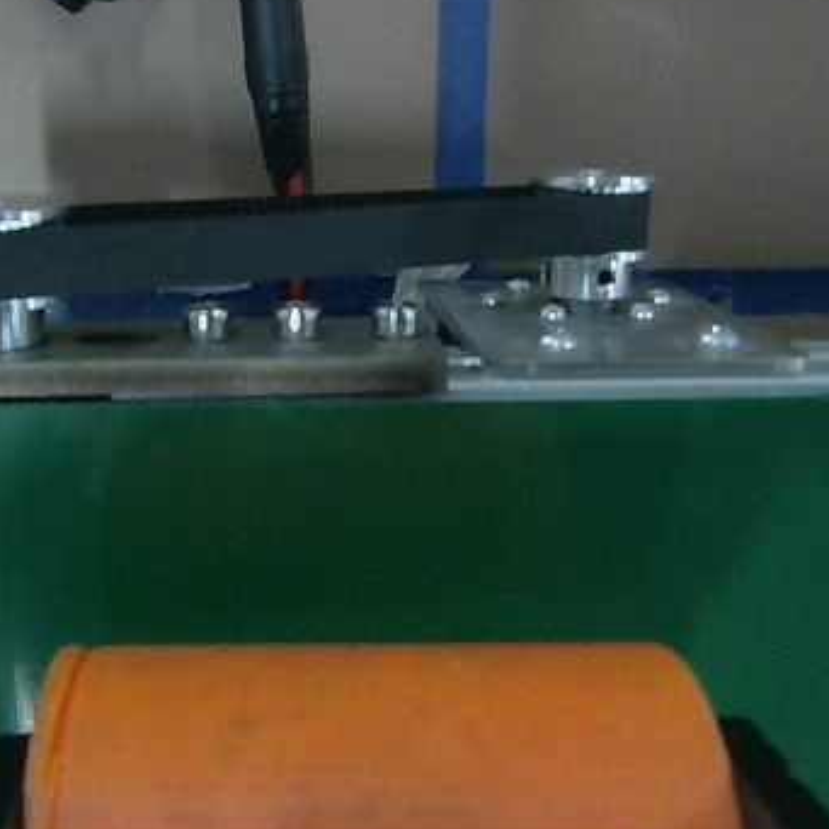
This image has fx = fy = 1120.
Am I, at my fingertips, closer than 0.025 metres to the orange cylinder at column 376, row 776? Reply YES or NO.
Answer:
NO.
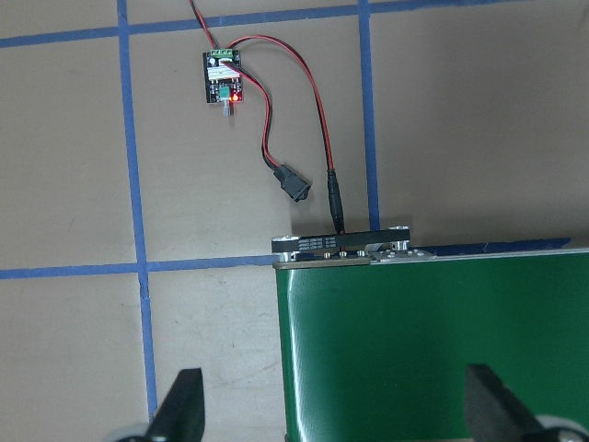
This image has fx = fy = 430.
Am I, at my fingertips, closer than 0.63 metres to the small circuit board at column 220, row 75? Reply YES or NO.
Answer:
YES.
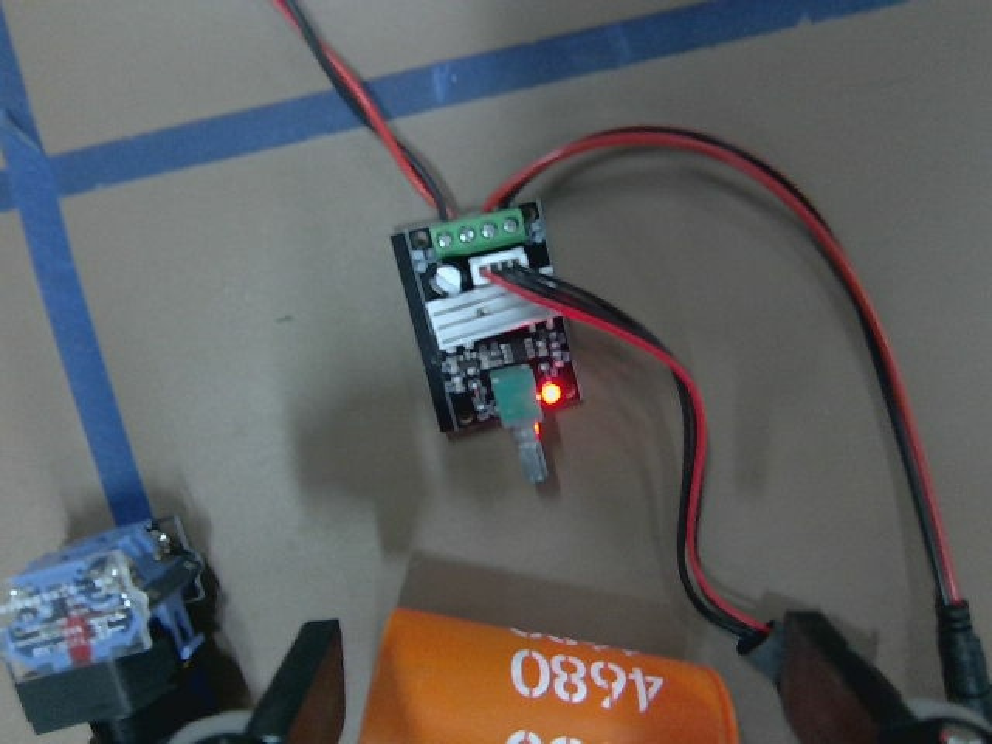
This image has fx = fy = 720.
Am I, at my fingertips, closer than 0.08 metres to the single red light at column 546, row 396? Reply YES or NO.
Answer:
YES.
